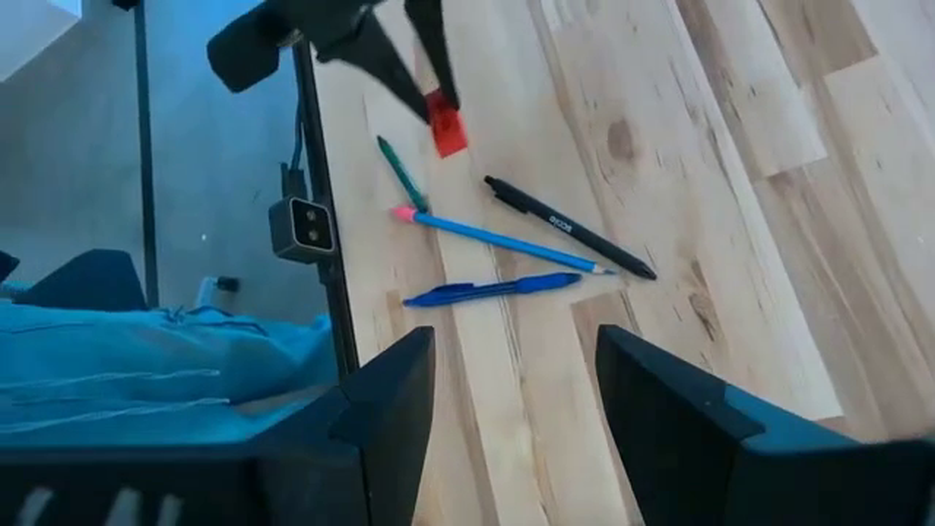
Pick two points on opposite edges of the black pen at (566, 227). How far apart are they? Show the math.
Real size ≈ 14.4 cm
Endpoints: (485, 181), (655, 278)
Size in the image = √((655 − 485)² + (278 − 181)²) = 196 px
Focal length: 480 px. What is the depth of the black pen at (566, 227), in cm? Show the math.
Depth = focal length × real size / size in the image = 480 × 14.4 / 196 = 35.3 cm
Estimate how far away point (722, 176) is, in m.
0.307
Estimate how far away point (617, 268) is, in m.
0.324
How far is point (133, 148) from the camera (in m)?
1.961
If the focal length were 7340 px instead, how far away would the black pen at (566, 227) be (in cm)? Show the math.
Depth = focal length × real size / size in the image = 7340 × 14.4 / 196 = 539.3 cm
